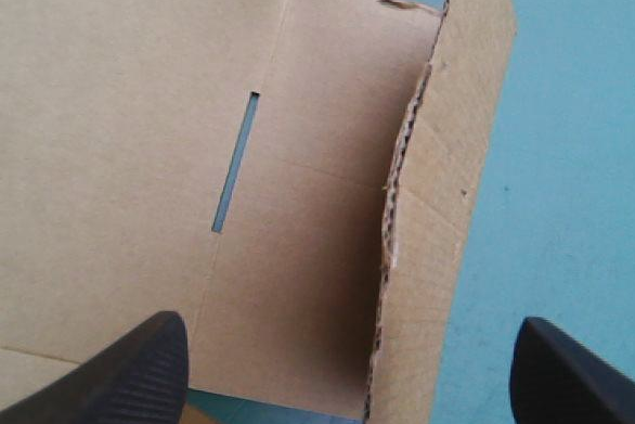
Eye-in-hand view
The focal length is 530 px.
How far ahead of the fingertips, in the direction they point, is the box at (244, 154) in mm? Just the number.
114
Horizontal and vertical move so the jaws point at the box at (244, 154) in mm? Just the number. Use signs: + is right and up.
[-44, 17]
